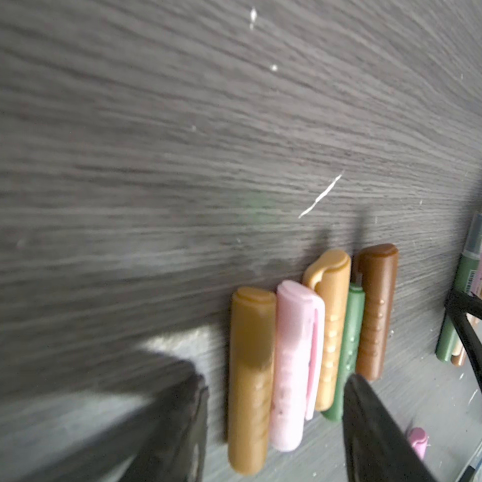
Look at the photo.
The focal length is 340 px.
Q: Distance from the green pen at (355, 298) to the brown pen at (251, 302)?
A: ~2.0 in
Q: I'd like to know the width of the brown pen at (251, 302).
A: ~0.5 in
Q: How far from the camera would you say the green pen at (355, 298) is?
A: ~4.9 in
